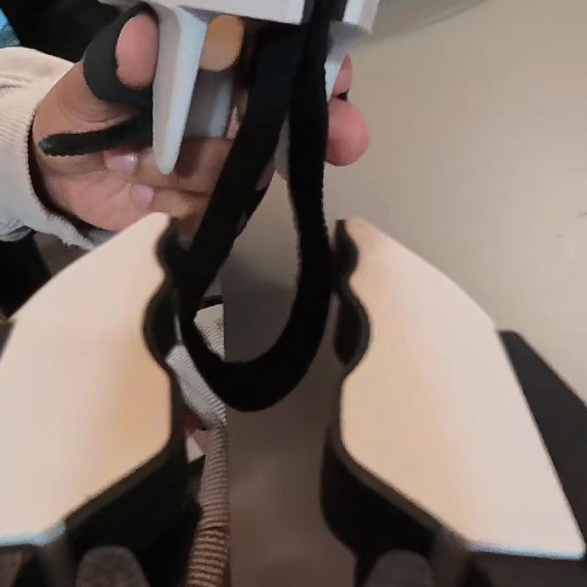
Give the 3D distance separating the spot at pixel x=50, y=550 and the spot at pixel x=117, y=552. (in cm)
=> 0.8 cm
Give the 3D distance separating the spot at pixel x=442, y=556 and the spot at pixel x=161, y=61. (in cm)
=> 12.8 cm
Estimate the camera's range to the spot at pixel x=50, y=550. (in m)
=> 0.063 m
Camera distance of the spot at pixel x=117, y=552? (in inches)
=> 2.4 in
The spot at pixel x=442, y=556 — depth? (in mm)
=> 68 mm
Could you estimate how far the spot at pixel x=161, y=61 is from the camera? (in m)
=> 0.143 m
